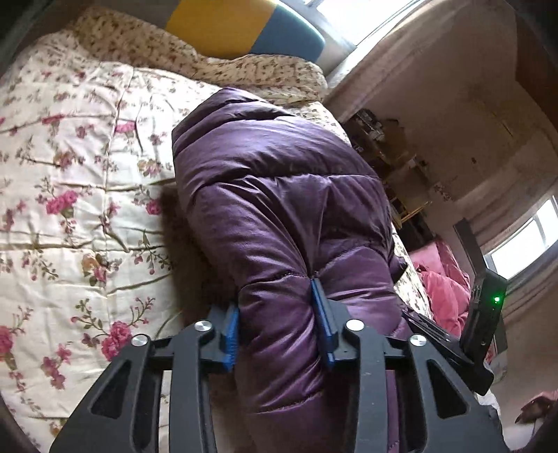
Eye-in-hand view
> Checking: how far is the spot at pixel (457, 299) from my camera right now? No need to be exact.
73 cm
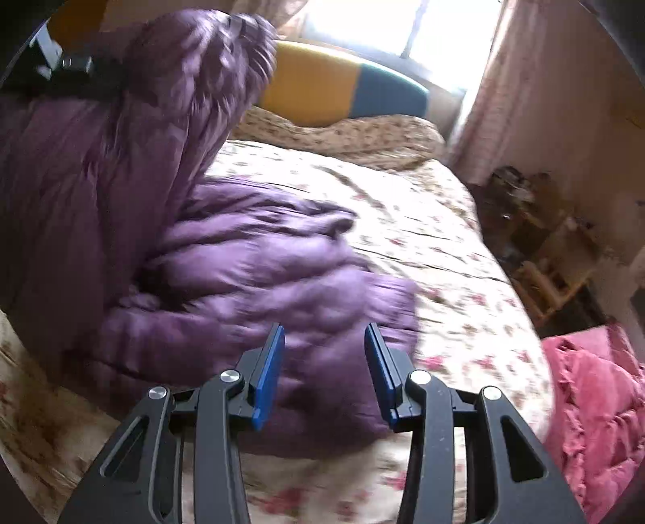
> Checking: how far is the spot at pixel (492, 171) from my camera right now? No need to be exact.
121 cm
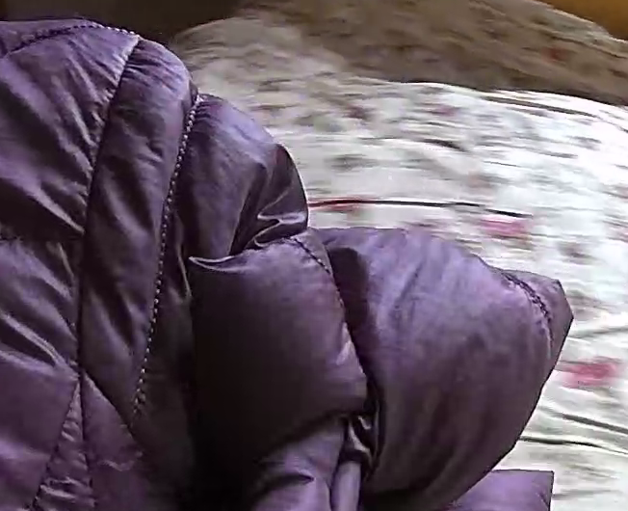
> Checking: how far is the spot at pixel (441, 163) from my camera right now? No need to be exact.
39 cm
